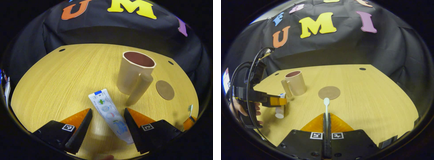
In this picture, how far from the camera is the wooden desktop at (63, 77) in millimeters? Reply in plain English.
Somewhere near 204 mm.

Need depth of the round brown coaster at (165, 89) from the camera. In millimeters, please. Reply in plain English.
176 mm or so.

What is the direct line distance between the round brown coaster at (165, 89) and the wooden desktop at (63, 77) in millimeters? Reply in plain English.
About 344 mm.

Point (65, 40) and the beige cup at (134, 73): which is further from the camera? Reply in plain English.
point (65, 40)

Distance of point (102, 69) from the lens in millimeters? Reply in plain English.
Close to 237 mm.

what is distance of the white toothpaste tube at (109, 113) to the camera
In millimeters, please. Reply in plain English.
Maybe 126 mm.

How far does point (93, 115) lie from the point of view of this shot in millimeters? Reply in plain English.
Around 132 mm.

